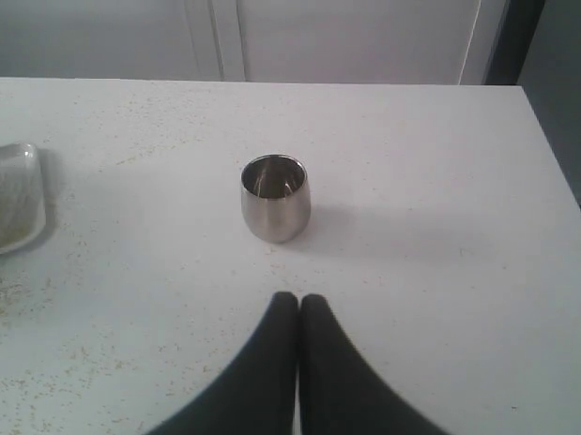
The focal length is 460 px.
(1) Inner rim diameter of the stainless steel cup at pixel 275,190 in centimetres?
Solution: 6.1
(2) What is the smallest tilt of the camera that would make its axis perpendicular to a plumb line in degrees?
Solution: 48
